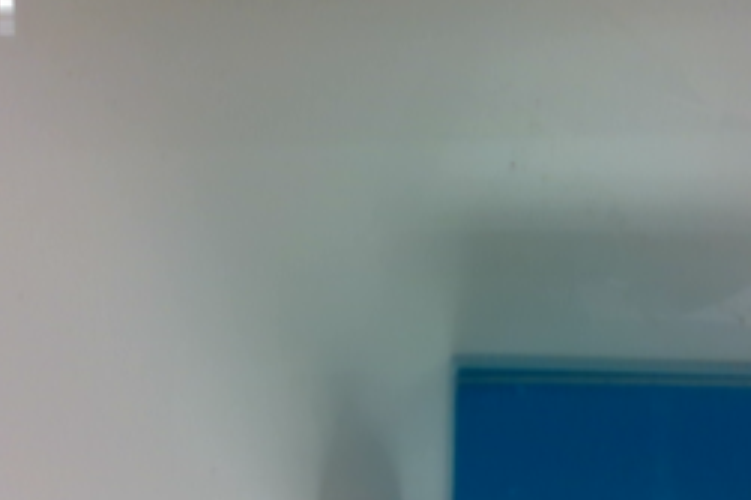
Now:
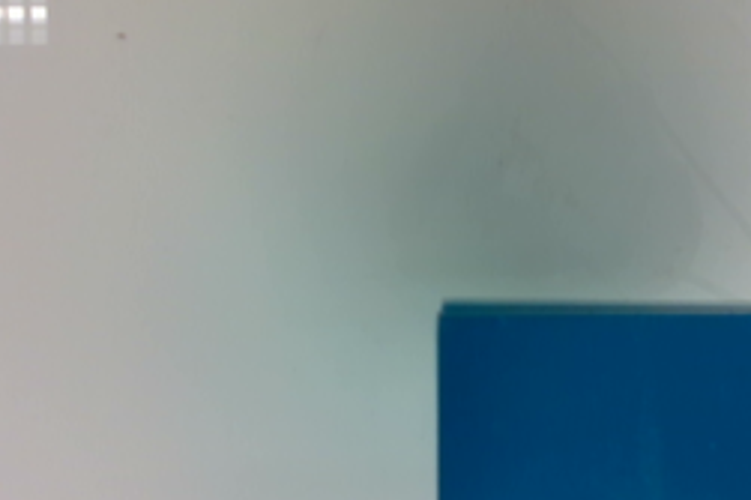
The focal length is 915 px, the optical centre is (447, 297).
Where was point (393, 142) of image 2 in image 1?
[359, 134]
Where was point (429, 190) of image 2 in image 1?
[413, 205]
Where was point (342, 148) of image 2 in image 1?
[283, 143]
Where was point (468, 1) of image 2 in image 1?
out of view
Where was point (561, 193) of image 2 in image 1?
[608, 207]
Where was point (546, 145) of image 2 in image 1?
[585, 137]
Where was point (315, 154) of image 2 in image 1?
[243, 153]
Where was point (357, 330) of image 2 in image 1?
[309, 413]
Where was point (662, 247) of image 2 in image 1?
out of view
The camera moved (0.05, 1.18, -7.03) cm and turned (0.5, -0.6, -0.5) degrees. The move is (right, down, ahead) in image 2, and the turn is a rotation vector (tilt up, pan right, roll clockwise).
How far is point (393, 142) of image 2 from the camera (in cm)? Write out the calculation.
Same point in image 1: (359, 134)
Lens distortion: small
With the camera's turn undone = (359, 134) rotated by (-0.5, 0.6, 0.5) degrees = (370, 142)
Disparity in x = 370 - 393 = -23 px
Pixels from centre = 370 - 447 = -77 px
Depth = (focal length × move right - pixels from centre × move ahead) / disparity = (915 × 0.05 - (-77) × (-7.03)) / (-23) = (45.75 - 541.31) / (-23) = -495.56 / (-23) = 21.5 cm
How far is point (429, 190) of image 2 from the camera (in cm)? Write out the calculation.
Same point in image 1: (413, 205)
Lens distortion: small
With the camera's turn undone = (413, 205) rotated by (-0.5, 0.6, 0.5) degrees = (423, 213)
Disparity in y = 213 - 190 = 23 px
Pixels from centre = 213 - 297 = -84 px
Depth = (focal length × move down - pixels from centre × move ahead) / disparity = (915 × 1.18 - (-84) × (-7.03)) / 23 = (1079.7 - 590.52) / 23 = 489.18 / 23 = 21.3 cm
